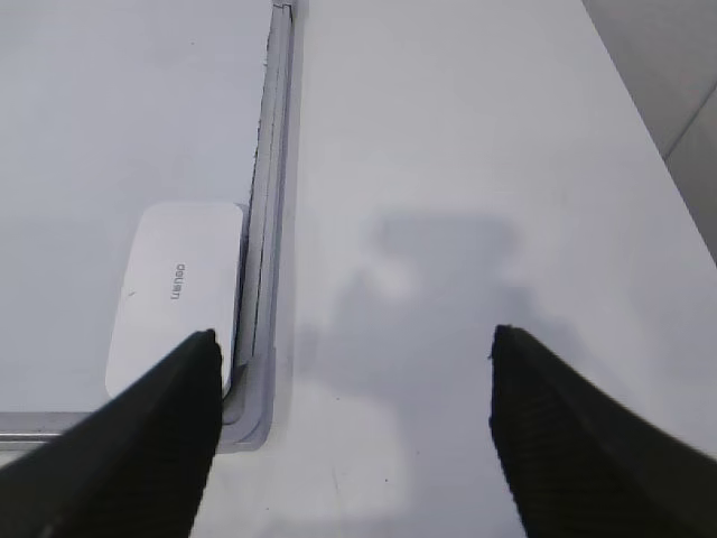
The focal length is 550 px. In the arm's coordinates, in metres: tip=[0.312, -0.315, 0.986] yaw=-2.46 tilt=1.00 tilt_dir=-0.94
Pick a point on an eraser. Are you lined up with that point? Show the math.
Eraser: pixel (175, 297)
Spot straight below the gripper: (323, 505)
Offset right in the image ≈ -0.085 m
Offset up in the image ≈ 0.103 m
Image right, in the arm's axes = (cos(yaw), sin(yaw)) = (cos(-2.46), sin(-2.46)) = (-0.777, -0.630)
Image up, in the arm's axes = (-sin(yaw), cos(yaw)) = (0.630, -0.777)
Move = offset right × image right + offset up × image up = -0.085 × (-0.777, -0.630) + 0.103 × (0.630, -0.777) = (0.131, -0.026) m
Goal = tip + move = (0.312, -0.315) + (0.131, -0.026) = (0.443, -0.341) m
Distance to move = √(0.131² + (-0.026)²) = 0.134 m
Lined up (within 0.02 m)? 0.134 ≥ 0.02, so no
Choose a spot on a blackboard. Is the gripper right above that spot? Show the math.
Blackboard: pixel (263, 213)
Spot straight below the gripper: (323, 505)
Offset right in the image ≈ -0.044 m
Offset up in the image ≈ 0.182 m
Image right, in the arm's axes = (cos(yaw), sin(yaw)) = (cos(-2.46), sin(-2.46)) = (-0.777, -0.630)
Image up, in the arm's axes = (-sin(yaw), cos(yaw)) = (0.630, -0.777)
Move = offset right × image right + offset up × image up = -0.044 × (-0.777, -0.630) + 0.182 × (0.630, -0.777) = (0.149, -0.114) m
Goal = tip + move = (0.312, -0.315) + (0.149, -0.114) = (0.461, -0.429) m
Distance to move = √(0.149² + (-0.114)²) = 0.188 m
Lined up (within 0.02 m)? 0.188 ≥ 0.02, so no
